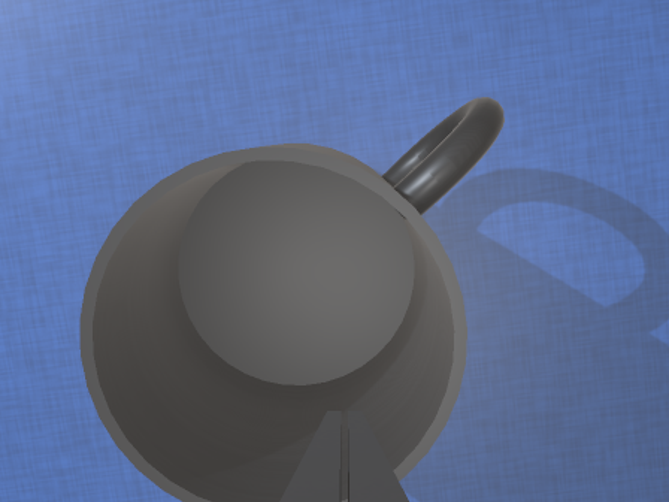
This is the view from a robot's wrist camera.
Operator: Estimate the camera's range to the mug located at (279, 314). (in cm) Return JSON.
Robot: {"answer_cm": 28.0}
Operator: Could you work out the distance between the mug located at (279, 314) and the point at (163, 163), in cm? Return JSON.
Robot: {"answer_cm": 6.7}
Operator: Give the 3D distance separating the point at (545, 175) and the point at (539, 402). (in cm) Return JSON.
Robot: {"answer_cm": 8.3}
Operator: Estimate how far from the lens the point at (163, 163) is. (in cm) Return JSON.
Robot: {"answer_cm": 27.7}
Operator: Is the point at (387, 114) nearer to the point the photo was taken from than the point at (166, 227)? Return JSON.
Robot: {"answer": false}
Operator: How far off is the point at (227, 429) from whoever took this picture, in cm? Return JSON.
Robot: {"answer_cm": 23.1}
Operator: How far from the camera would you say the point at (472, 471) is, in cm? Return JSON.
Robot: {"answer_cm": 29.3}
Operator: From the point at (166, 227), how far is the point at (472, 471), in cm? Return JSON.
Robot: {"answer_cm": 14.6}
